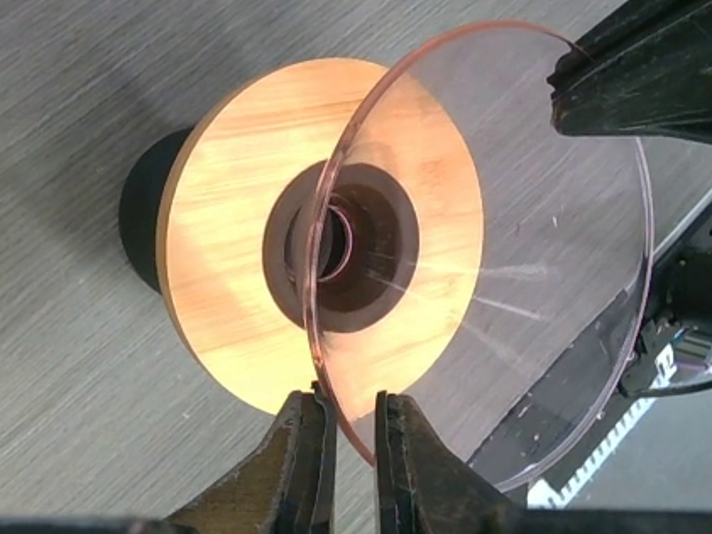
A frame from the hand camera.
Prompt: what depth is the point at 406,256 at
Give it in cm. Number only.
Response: 22.4

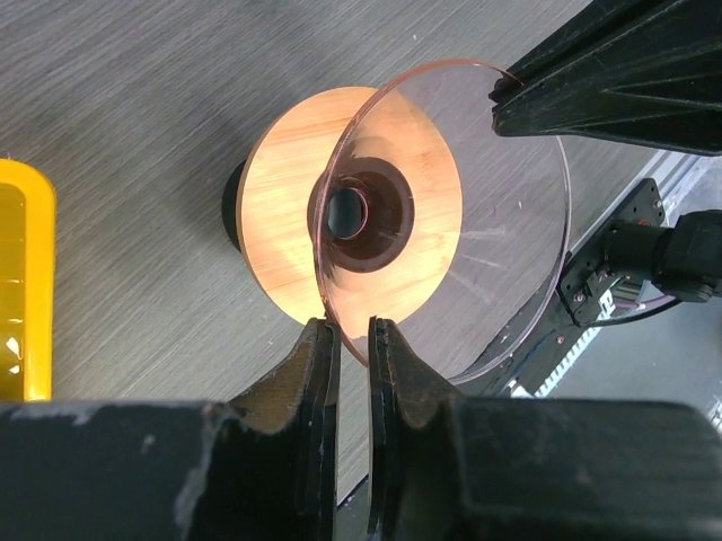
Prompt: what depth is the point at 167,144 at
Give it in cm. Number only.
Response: 29.7

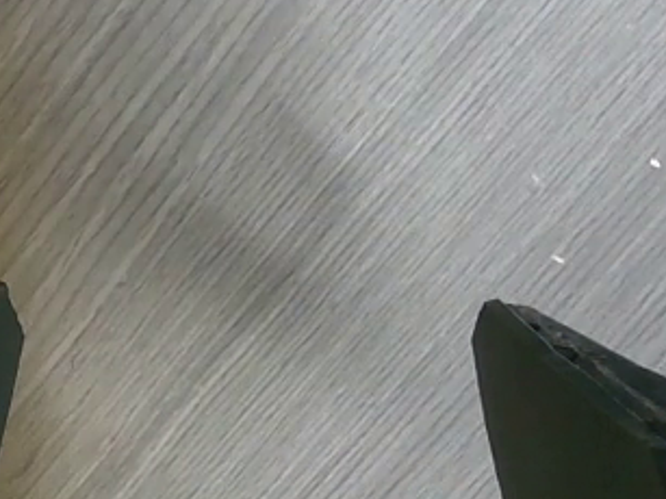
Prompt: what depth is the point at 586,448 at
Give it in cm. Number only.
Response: 10.5

